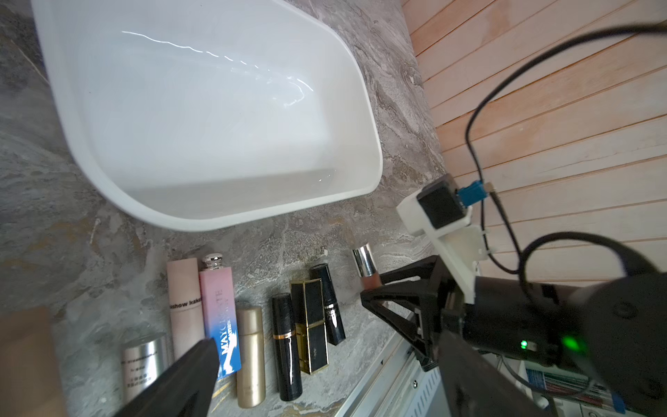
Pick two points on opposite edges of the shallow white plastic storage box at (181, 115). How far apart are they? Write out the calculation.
Physical span ≈ 23.5 cm
Opposite edges: (59, 115), (373, 115)
Apparent span = 373 − 59 = 314 px
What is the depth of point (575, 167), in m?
0.47
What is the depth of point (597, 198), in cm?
46.4
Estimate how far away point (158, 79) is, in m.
0.18
